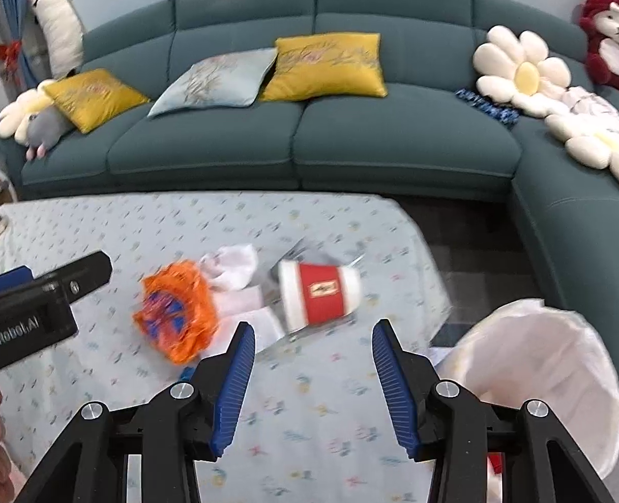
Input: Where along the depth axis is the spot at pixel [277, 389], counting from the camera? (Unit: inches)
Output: Approximately 12.1 in.
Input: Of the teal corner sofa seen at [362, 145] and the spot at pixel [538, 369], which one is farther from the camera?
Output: Looks like the teal corner sofa seen at [362, 145].
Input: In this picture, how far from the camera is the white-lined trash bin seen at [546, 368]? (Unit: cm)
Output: About 33.7 cm from the camera.
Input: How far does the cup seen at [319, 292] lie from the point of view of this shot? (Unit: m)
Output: It's roughly 0.346 m from the lens.
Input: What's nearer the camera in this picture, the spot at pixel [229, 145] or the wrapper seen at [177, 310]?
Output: The wrapper seen at [177, 310] is closer.
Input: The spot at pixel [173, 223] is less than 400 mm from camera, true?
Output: No
